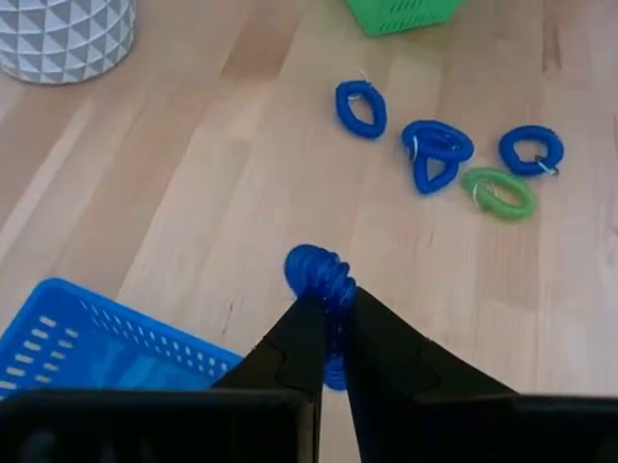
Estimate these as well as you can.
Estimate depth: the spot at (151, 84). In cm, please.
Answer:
Roughly 33.6 cm.
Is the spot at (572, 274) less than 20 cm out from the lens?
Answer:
No.
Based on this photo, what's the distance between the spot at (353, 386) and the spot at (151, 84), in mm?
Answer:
I get 330 mm.
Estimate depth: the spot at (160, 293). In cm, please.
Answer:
Around 26.4 cm.
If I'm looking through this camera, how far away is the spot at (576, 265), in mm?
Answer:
327 mm.
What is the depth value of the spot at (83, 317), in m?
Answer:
0.223 m from the camera.
